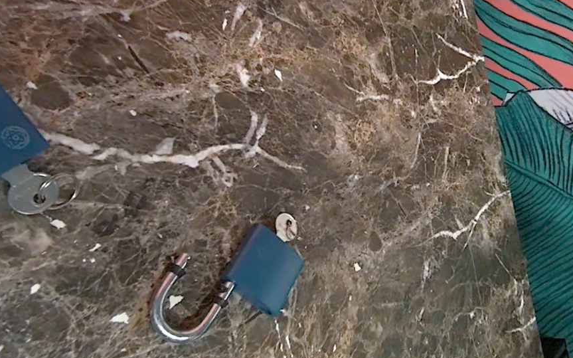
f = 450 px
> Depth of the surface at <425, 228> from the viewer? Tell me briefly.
About 17.1 inches.
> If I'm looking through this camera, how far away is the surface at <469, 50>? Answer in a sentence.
It's 21.3 inches away.
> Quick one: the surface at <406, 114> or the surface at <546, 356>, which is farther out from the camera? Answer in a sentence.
The surface at <546, 356> is deeper.
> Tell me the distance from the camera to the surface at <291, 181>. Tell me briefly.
Roughly 13.5 inches from the viewpoint.
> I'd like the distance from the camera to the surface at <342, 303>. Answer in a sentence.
Its depth is about 14.0 inches.
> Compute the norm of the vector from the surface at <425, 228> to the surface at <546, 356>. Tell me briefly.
Somewhere around 13.1 inches.
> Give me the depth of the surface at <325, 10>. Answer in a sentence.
I'd estimate 15.3 inches.
